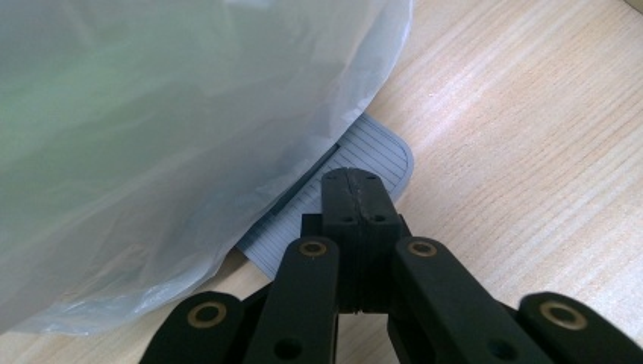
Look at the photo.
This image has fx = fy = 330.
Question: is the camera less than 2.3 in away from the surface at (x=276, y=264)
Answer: No.

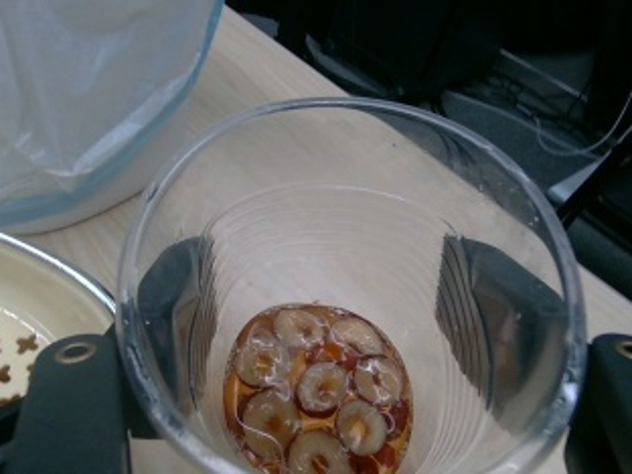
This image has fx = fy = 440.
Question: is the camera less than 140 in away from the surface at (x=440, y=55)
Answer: Yes.

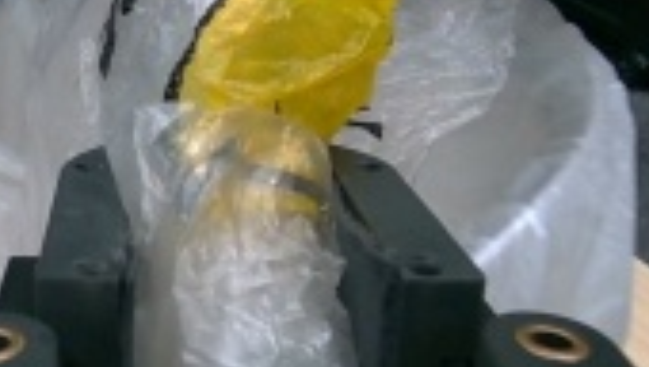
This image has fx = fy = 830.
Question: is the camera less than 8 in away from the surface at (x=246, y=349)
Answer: Yes.

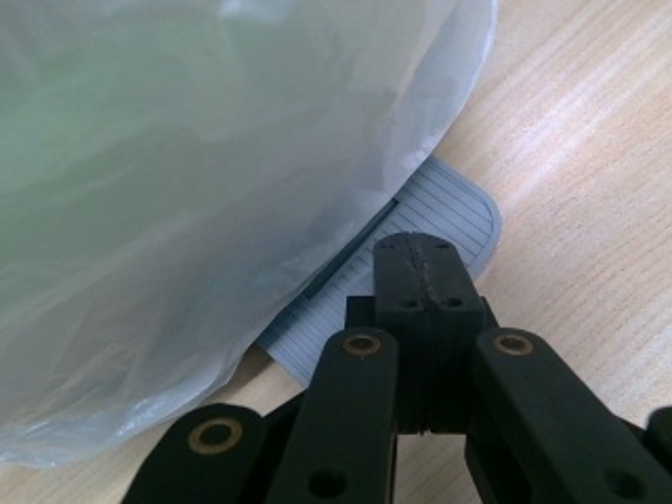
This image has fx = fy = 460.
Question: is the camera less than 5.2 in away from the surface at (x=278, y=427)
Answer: Yes.

